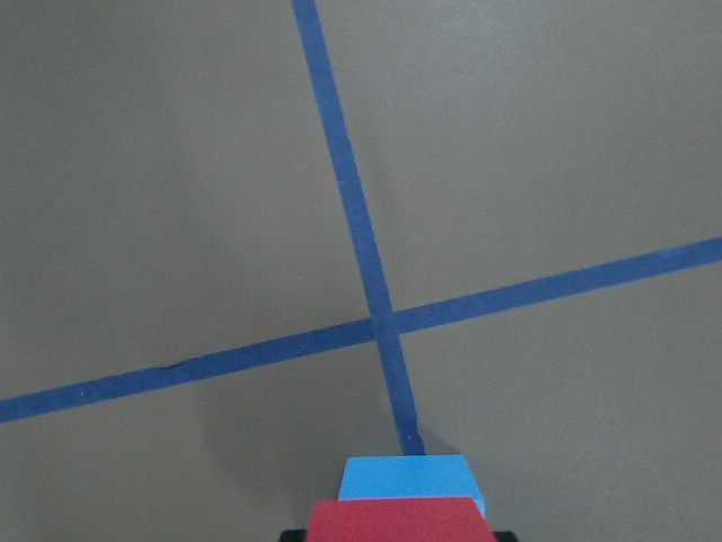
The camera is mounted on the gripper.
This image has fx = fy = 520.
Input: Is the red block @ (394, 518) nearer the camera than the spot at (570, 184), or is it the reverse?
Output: Comparing how far the red block @ (394, 518) and the spot at (570, 184) are from the camera, the nearer is the red block @ (394, 518).
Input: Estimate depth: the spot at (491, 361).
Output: Relative to the camera, the spot at (491, 361) sits at a depth of 22.4 cm.
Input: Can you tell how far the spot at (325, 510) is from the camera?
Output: Measured from the camera, the spot at (325, 510) is 14.9 cm away.
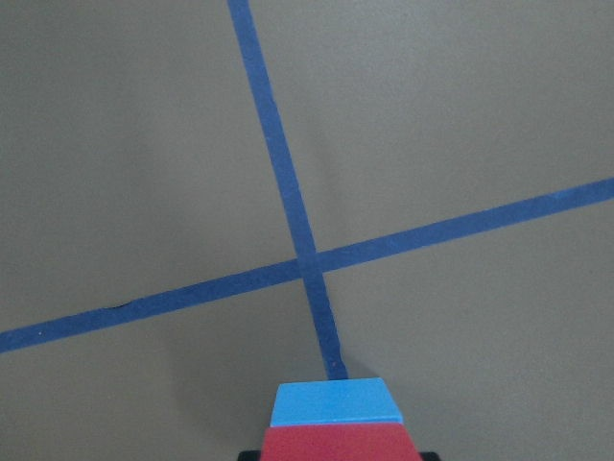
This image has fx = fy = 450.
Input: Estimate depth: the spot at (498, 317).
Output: Relative to the camera, the spot at (498, 317) sits at a depth of 21.4 cm.
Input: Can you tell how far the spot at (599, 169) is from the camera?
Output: Measured from the camera, the spot at (599, 169) is 21.4 cm away.
